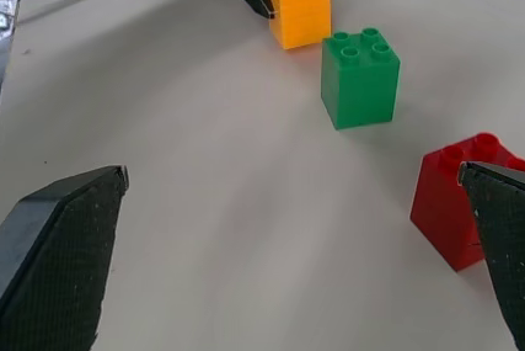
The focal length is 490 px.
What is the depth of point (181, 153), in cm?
24.6
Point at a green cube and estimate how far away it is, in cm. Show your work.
Position in the image: (360, 67)
Edge pixels: (360, 33), (360, 125)
Span in pixels = 125 − 33 = 92 px
Physical span ≈ 4.7 cm
Depth = focal length × physical span / span in pixels = 490 × 4.7 / 92 = 25.0 cm
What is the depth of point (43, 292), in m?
0.065
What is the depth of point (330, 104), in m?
0.258
